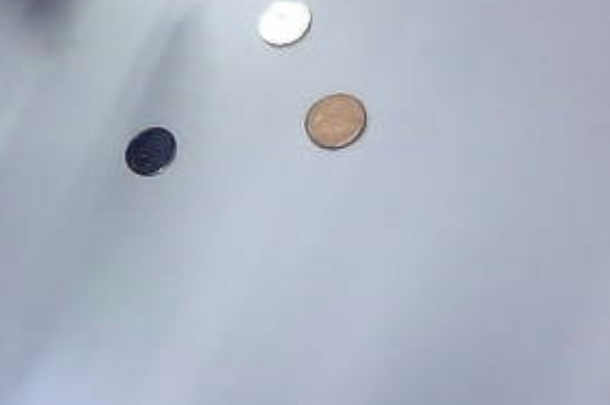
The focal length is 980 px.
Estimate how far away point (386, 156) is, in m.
0.31
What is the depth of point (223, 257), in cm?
31.3
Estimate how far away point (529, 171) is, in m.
0.29
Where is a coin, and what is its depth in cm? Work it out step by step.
Position in the image: (335, 119)
Endpoints: (305, 120), (365, 120)
Size in pixels = 365 − 305 = 60 px
Real size ≈ 2.0 cm
Distance from the camera = focal length × real size / size in pixels = 980 × 2.0 / 60 = 32.7 cm
